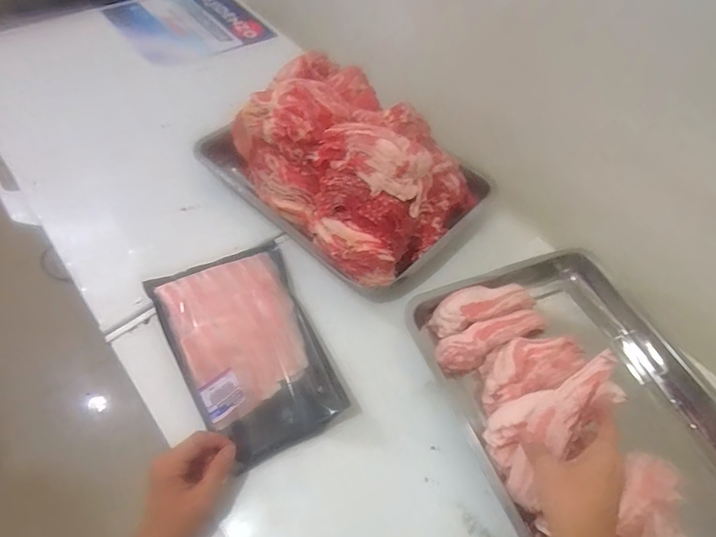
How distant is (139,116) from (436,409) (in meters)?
1.04

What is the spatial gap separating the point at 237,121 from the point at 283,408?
0.47 m

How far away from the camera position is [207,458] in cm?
49.9

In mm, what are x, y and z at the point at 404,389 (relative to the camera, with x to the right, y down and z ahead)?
(63, 164, 614)

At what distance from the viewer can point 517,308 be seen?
25.26 inches

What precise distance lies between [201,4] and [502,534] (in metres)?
1.30

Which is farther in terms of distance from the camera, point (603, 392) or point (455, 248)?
point (455, 248)

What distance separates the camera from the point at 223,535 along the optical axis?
505 mm

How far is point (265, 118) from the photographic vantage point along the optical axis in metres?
0.70

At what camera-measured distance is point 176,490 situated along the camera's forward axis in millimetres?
479

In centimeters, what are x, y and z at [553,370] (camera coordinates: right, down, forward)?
(25.7, 13.3, 59.4)

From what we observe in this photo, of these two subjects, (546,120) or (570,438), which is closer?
(570,438)

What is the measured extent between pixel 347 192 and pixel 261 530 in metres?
0.43

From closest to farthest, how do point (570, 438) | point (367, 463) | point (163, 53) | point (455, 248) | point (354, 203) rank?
point (570, 438), point (367, 463), point (354, 203), point (455, 248), point (163, 53)

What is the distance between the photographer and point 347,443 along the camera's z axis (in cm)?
56.5

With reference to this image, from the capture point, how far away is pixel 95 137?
1.13 meters

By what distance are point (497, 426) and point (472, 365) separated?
3.67 inches

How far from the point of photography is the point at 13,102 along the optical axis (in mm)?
1068

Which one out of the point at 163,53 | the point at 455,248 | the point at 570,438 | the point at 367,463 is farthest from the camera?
the point at 163,53

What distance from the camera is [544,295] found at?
71.5 centimetres

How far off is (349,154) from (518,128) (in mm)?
663

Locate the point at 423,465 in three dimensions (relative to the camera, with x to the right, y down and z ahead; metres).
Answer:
(0.080, 0.241, 0.554)

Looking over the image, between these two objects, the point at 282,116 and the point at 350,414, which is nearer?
the point at 350,414
